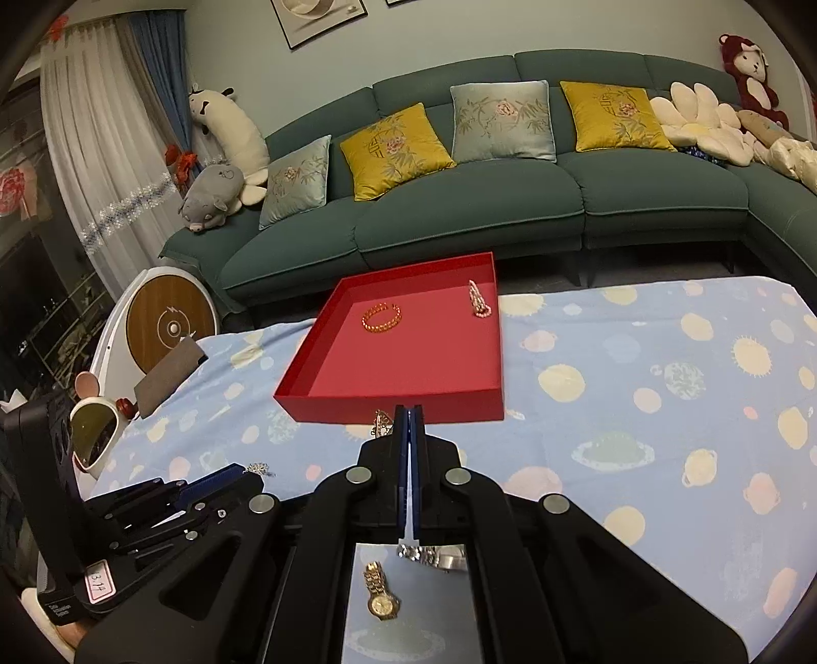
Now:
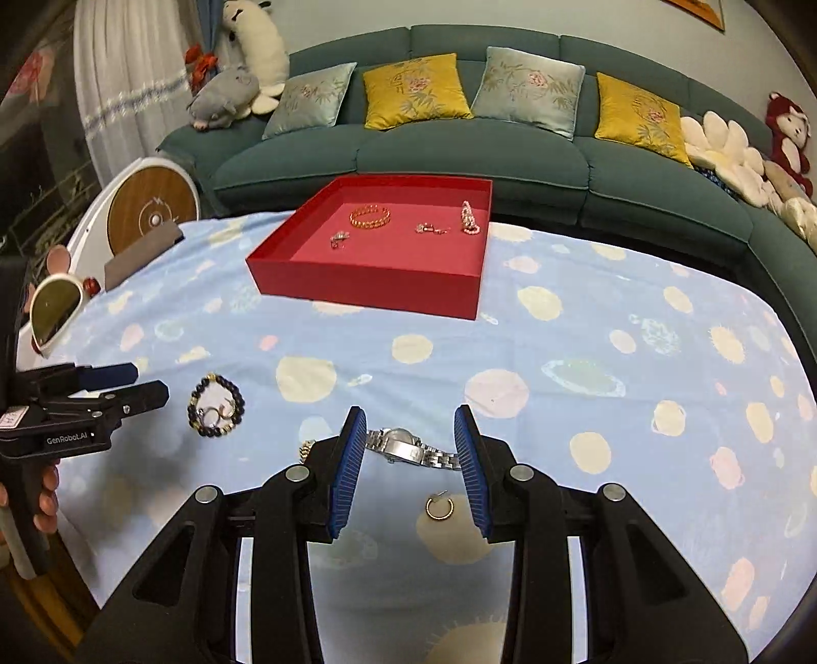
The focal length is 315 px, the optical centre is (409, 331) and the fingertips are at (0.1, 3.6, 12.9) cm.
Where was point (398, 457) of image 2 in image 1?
[450, 569]
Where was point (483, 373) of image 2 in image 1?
[516, 475]
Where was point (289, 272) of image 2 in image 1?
[316, 402]
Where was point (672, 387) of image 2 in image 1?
[701, 431]
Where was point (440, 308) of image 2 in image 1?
[468, 415]
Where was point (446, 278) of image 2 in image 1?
[466, 393]
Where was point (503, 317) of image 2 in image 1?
[529, 410]
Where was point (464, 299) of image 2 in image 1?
[490, 402]
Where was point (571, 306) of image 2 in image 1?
[592, 376]
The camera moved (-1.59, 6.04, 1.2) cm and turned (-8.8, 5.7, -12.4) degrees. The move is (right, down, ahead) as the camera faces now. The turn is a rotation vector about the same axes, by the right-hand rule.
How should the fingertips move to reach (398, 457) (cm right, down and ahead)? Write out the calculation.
In image 1: (450, 569)
Lens distortion: too large to triangulate
Depth ≈ 18.9 cm
Right of the camera ≈ -0.7 cm
Down from the camera ≈ 8.0 cm
From the fingertips = (right, down, depth) − fingertips = (-0.7, 8.0, 18.9) − (0.1, 3.6, 12.9) = (-0.8, 4.4, 6.0) cm
If I closed now, would that point be between the fingertips? no
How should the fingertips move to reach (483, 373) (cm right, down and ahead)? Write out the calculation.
In image 1: (516, 475)
Lens distortion: too large to triangulate
Depth ≈ 23.3 cm
Right of the camera ≈ 5.7 cm
Down from the camera ≈ 3.2 cm
From the fingertips = (right, down, depth) − fingertips = (5.7, 3.2, 23.3) − (0.1, 3.6, 12.9) = (5.6, -0.4, 10.4) cm
If I closed now, would that point be between the fingertips? no
